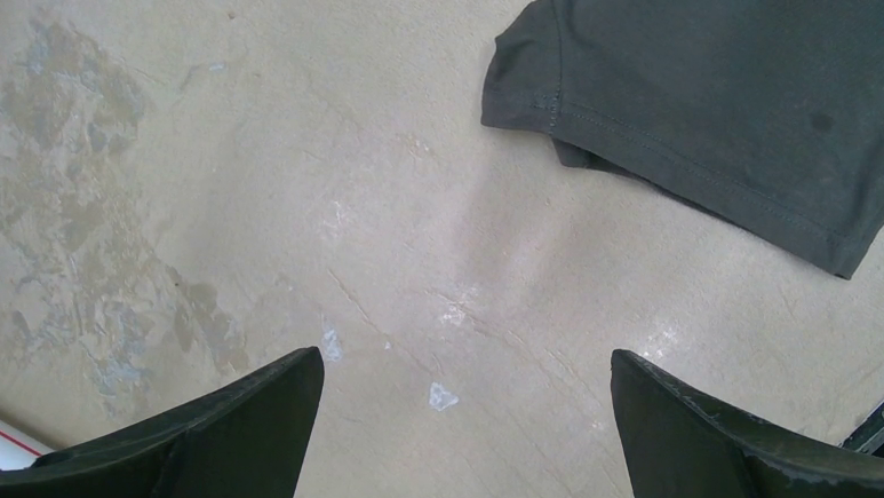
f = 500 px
Query: Hey, is the underwear @ column 731, row 103 within 10 cm of your fingertips right now? Write 1 for yes and 0 for no.
Result: 0
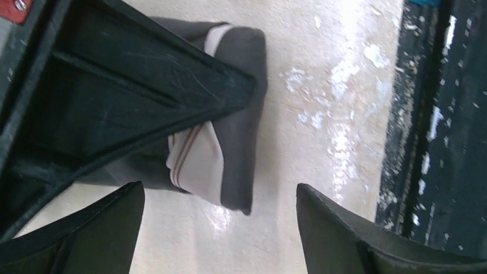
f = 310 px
Query: Hey, is the edge rail @ column 459, row 107 within 30 cm of your fingertips right now? Write 1 for yes and 0 for no.
Result: 1
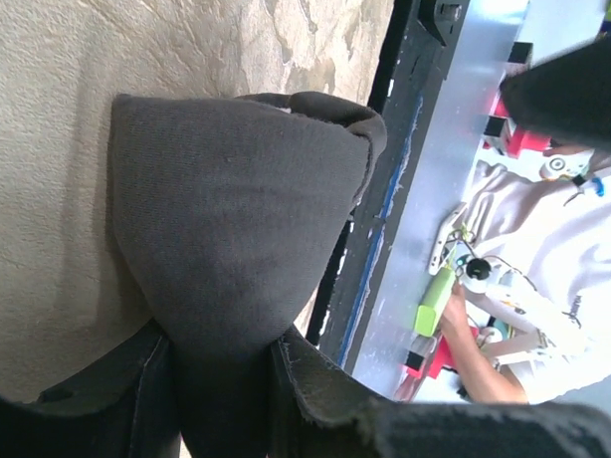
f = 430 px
Query: Hey, is the underwear @ column 238, row 214 within 10 cm of your fingertips right now? Write 1 for yes and 0 for no.
Result: 1
